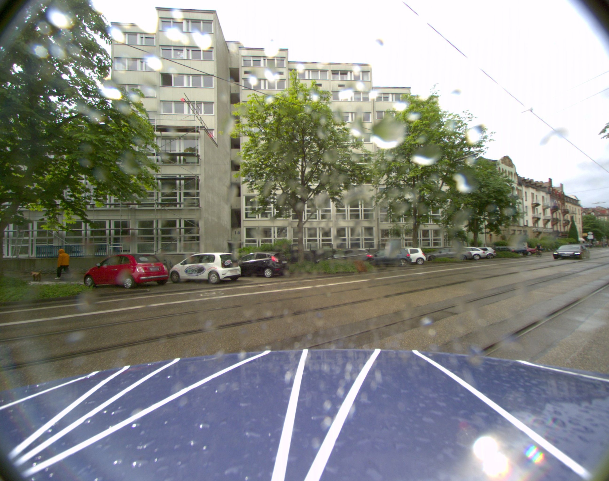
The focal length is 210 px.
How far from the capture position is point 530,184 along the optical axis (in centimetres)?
5431

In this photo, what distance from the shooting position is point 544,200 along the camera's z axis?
58.1 meters

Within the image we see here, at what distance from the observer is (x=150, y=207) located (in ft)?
58.5

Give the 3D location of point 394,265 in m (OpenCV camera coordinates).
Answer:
(6.91, 1.76, 16.58)

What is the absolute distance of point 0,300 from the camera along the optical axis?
22.2 ft

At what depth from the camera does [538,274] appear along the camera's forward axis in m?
11.2

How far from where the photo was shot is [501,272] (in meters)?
12.6

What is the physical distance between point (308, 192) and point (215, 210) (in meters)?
10.5

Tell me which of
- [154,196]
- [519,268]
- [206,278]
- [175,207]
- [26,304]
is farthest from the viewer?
[175,207]

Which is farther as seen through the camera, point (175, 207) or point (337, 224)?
point (337, 224)

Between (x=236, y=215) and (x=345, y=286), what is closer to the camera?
(x=345, y=286)

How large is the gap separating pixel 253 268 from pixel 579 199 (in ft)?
411

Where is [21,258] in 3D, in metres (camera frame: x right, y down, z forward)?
(-21.45, 1.17, 16.17)

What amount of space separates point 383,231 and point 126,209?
113ft

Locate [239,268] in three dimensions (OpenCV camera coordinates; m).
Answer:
(-3.44, 1.31, 11.04)

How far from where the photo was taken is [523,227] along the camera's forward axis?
45.1m

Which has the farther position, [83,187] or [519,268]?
[519,268]

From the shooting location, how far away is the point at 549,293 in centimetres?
703

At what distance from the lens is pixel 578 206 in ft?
258

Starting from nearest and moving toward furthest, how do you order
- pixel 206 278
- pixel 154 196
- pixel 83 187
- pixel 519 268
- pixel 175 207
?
pixel 206 278, pixel 83 187, pixel 519 268, pixel 154 196, pixel 175 207

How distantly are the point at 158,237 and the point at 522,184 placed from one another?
240 feet

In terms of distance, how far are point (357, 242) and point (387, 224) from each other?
7.32 m

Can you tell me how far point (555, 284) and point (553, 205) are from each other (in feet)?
275
